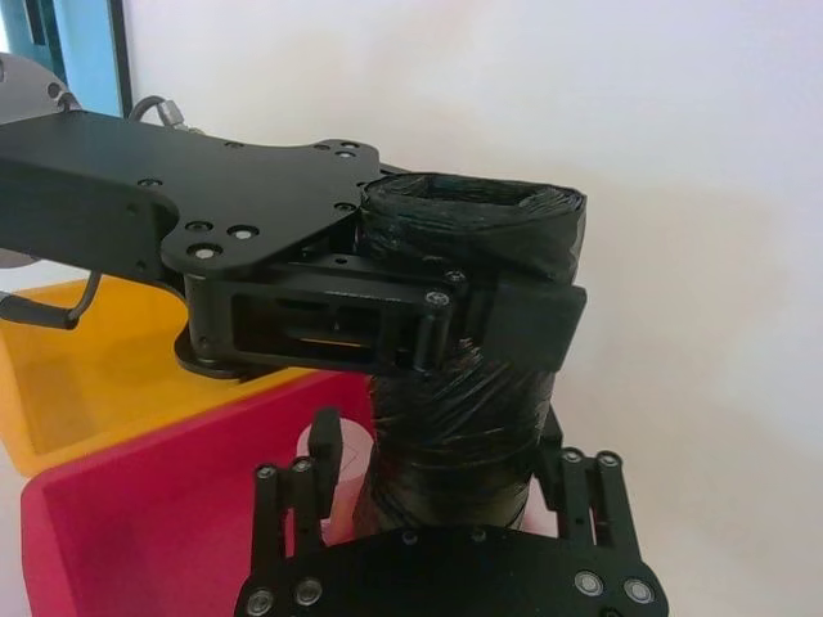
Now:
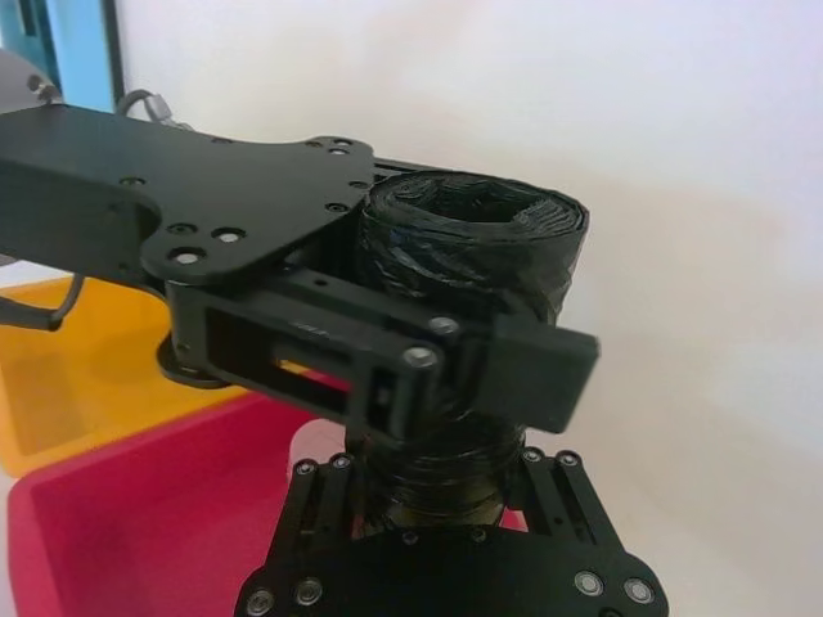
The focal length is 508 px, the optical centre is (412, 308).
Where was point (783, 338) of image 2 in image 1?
[783, 338]
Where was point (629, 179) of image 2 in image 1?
[629, 181]
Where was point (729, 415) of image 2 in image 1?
[730, 415]
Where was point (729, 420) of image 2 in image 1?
[730, 420]
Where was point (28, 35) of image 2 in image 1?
[37, 44]
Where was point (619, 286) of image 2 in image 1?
[620, 287]
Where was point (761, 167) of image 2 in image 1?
[759, 169]
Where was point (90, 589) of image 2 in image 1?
[101, 587]
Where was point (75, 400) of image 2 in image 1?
[85, 402]
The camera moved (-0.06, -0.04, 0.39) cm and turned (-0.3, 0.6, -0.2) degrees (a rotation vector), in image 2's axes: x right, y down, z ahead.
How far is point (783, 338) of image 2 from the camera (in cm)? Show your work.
In image 1: (783, 338)
Lens distortion: small
Corrected for the turn = (783, 338) rotated by (0.3, -0.6, 0.2) degrees = (775, 336)
Shift in x = 775 - 783 = -8 px, too small to triangulate
Depth by eye ≈ 19.6 cm
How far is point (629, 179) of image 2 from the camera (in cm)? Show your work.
In image 1: (629, 181)
Lens distortion: small
Corrected for the turn = (629, 181) rotated by (0.3, -0.6, 0.2) degrees = (623, 179)
Shift in x = 623 - 629 = -6 px, too small to triangulate
Depth by eye ≈ 22.8 cm
